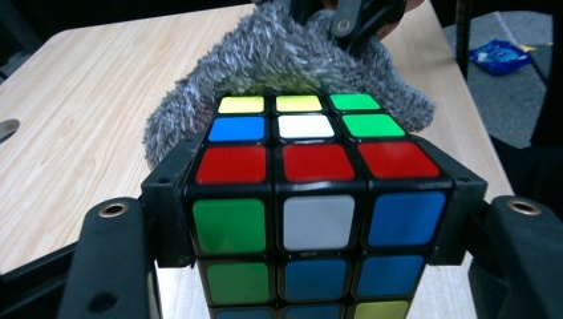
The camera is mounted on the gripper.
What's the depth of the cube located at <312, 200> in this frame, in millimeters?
68 mm
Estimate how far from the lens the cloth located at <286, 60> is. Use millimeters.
115 mm
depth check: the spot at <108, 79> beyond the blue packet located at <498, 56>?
nope
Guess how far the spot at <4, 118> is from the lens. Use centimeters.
36.3 cm
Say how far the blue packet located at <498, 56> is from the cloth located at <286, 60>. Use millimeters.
1452 mm
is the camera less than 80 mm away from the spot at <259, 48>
nope
